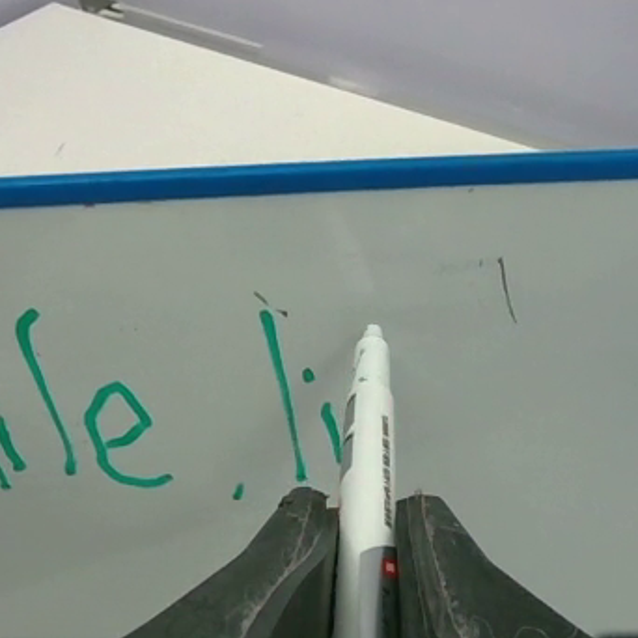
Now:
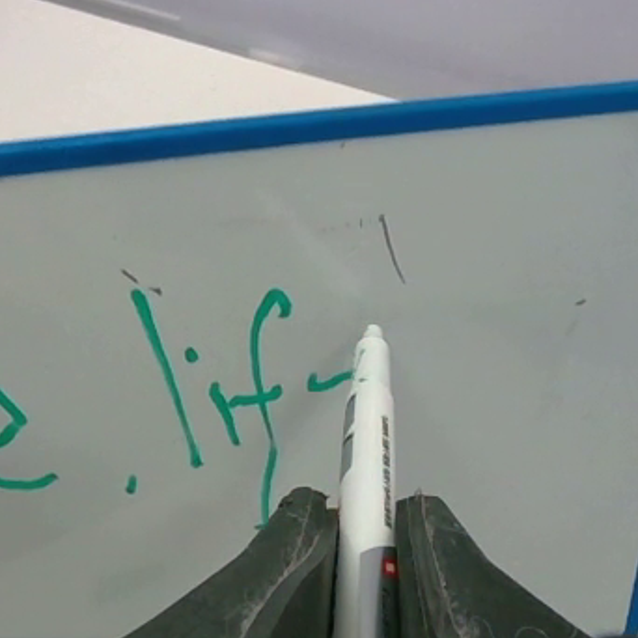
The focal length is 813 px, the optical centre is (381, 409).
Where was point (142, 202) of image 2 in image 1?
[274, 220]
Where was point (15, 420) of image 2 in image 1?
[141, 422]
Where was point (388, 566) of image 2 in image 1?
on the gripper
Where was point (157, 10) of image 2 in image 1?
[244, 38]
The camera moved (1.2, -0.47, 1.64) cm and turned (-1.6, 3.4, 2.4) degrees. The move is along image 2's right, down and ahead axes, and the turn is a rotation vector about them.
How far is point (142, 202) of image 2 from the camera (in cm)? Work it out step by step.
Same point in image 1: (274, 220)
Lens distortion: small
Without the rotation = (274, 220) rotated by (1.6, -3.4, -2.4) degrees = (215, 200)
Shift in x = 215 − 142 = 73 px
Pixels from centre = 215 − 381 = -166 px
Depth = (focal length × move right − pixels from centre × move ahead) ÷ shift = (813 × 1.2 − (-166) × 1.64) ÷ 73 = (975.6 − (-272.24)) ÷ 73 = 1247.84 ÷ 73 = 17.1 cm
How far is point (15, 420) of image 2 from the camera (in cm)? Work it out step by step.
Same point in image 1: (141, 422)
Lens distortion: small
Without the rotation = (141, 422) rotated by (1.6, -3.4, -2.4) degrees = (88, 411)
Shift in x = 88 − 15 = 73 px
Pixels from centre = 88 − 381 = -293 px
Depth = (focal length × move right − pixels from centre × move ahead) ÷ shift = (813 × 1.2 − (-293) × 1.64) ÷ 73 = (975.6 − (-480.52)) ÷ 73 = 1456.12 ÷ 73 = 19.9 cm
